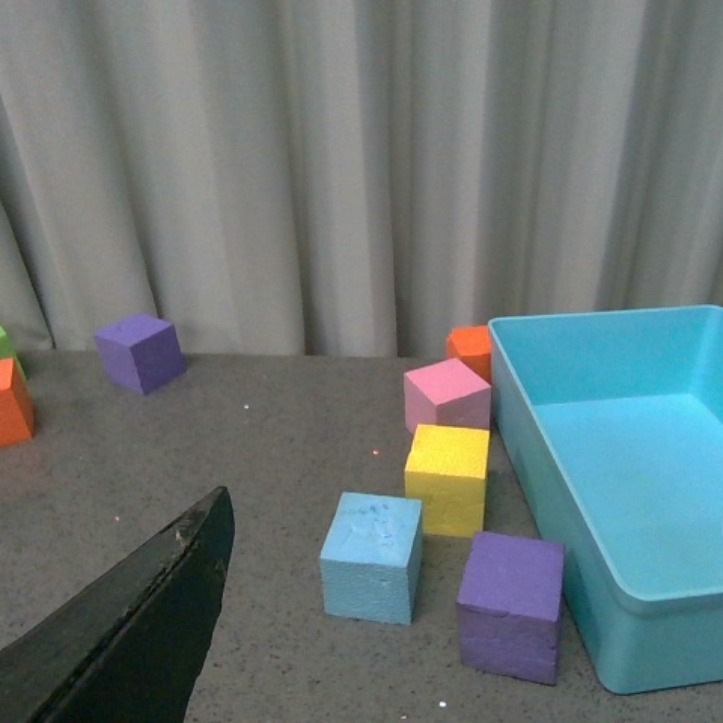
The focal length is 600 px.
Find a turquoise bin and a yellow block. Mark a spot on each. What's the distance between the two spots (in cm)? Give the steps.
Turquoise bin: pixel (598, 603), depth ≈ 34.1 cm
Yellow block: pixel (448, 478), depth ≈ 43.2 cm
Offset across the image ≈ 9.9 cm
Depth offset = 43.2 − 34.1 = 9.1 cm
Distance = √(offset across the image² + depth offset²) = √(9.9² + 9.1²) = 13.4 cm
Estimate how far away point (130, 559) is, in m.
0.08
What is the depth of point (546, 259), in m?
0.71
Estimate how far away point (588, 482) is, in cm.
52.0
